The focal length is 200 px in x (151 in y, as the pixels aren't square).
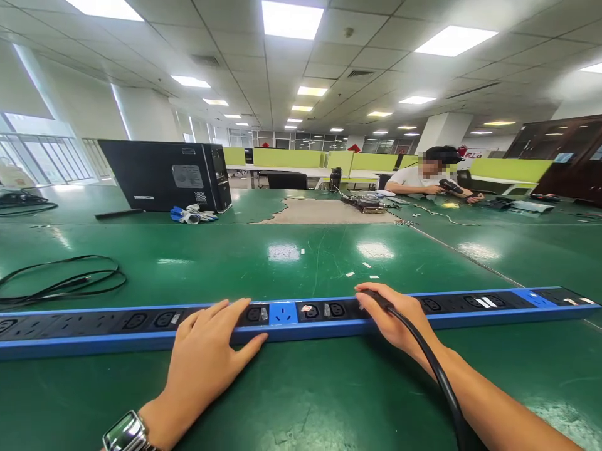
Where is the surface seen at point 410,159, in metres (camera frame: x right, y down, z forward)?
(2.453, -1.963, 4.523)

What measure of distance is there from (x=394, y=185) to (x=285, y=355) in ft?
5.374

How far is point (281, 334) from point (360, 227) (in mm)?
634

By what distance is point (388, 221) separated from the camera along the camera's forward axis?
2.981 ft

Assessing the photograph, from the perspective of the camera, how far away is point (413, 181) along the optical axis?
1.689 metres

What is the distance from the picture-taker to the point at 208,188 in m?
0.844

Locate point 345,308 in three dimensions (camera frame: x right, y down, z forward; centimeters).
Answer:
(7.3, 18.1, 31.7)

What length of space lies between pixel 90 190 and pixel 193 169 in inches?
239.34

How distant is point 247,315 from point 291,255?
0.895 feet

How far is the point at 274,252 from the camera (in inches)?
22.06

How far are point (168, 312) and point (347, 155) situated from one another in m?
3.121

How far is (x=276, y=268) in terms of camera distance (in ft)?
1.596

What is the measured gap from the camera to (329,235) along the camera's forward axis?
2.338ft

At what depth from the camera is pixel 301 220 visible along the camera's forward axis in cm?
86.8

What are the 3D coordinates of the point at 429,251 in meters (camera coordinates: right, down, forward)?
(0.412, 0.113, 0.634)

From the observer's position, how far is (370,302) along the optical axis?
0.282 meters

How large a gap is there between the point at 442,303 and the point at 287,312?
10.61 inches

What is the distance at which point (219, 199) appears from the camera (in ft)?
2.896
